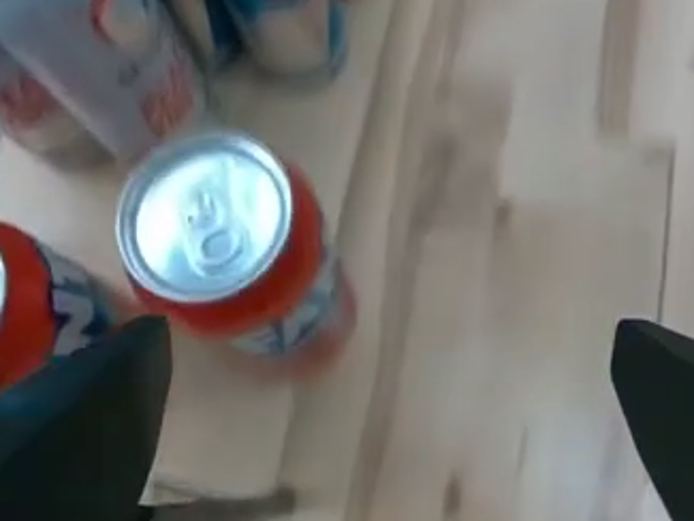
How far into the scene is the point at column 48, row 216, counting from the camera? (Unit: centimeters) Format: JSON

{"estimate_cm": 34.9}

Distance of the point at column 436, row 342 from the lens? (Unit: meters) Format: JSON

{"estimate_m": 0.351}

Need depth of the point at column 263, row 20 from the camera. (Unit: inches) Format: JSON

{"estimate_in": 11.6}

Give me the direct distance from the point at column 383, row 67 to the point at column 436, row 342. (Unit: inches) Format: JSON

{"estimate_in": 6.5}

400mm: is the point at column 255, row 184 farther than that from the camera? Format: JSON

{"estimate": false}

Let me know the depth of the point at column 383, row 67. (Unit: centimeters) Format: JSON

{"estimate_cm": 40.3}

